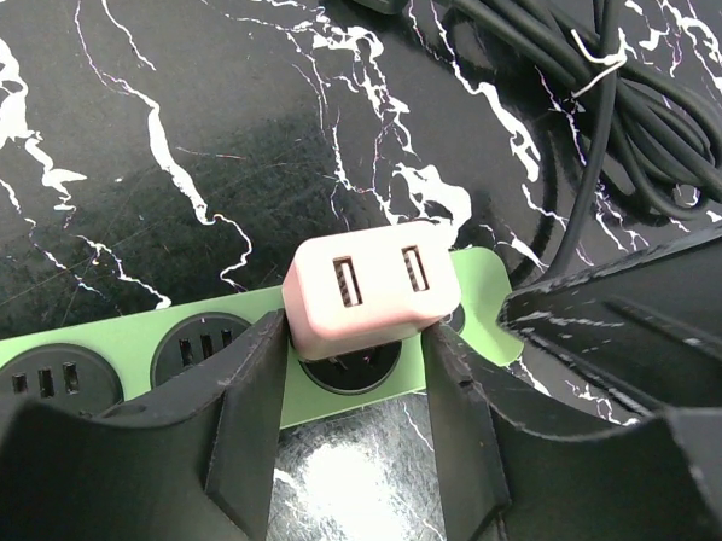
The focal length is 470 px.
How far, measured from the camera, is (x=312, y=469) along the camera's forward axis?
0.600 feet

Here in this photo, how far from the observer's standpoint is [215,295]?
0.179 meters

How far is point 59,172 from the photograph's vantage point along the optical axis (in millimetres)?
168

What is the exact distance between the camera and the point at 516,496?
63mm

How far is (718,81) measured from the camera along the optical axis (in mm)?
263

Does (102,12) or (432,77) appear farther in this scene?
(432,77)

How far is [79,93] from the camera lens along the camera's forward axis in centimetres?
17.3

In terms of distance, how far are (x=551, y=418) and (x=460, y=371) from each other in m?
0.029

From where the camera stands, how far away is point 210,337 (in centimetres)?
14.6

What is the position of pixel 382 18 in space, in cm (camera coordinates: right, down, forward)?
(0.9, -11.3, 20.9)

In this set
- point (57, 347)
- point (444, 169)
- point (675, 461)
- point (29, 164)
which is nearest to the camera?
point (675, 461)

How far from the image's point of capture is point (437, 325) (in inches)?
5.15

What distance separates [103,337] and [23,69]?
0.106 meters

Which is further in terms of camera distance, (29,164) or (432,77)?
(432,77)

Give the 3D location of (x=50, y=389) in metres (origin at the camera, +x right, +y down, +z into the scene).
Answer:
(-0.088, 0.034, 0.133)

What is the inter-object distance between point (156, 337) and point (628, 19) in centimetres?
27.9

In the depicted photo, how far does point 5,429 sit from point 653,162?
27.0cm

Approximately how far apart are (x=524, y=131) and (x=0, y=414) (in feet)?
0.756

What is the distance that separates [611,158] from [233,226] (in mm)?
190

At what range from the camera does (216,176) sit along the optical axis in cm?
18.3

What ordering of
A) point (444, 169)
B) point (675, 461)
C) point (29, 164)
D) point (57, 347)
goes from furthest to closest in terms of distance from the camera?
point (444, 169)
point (29, 164)
point (57, 347)
point (675, 461)

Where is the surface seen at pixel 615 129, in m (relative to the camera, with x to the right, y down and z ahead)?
(0.122, -0.068, 0.223)

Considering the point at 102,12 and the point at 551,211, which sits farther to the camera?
the point at 551,211
